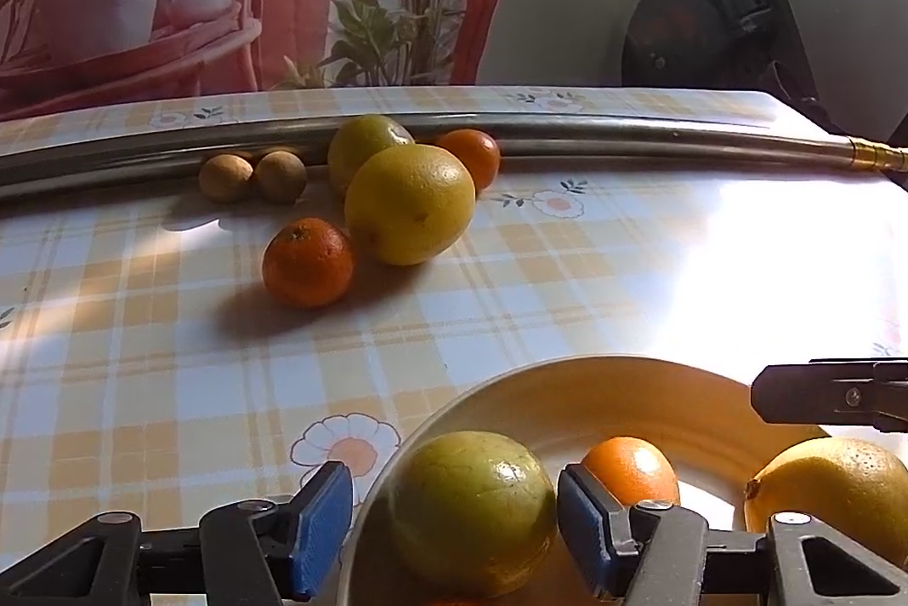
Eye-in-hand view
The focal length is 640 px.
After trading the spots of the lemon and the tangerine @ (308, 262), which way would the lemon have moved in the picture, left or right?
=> Left
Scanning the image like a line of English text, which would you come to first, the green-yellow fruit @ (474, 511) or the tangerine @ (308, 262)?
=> The tangerine
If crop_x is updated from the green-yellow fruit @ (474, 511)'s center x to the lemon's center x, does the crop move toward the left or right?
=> Right
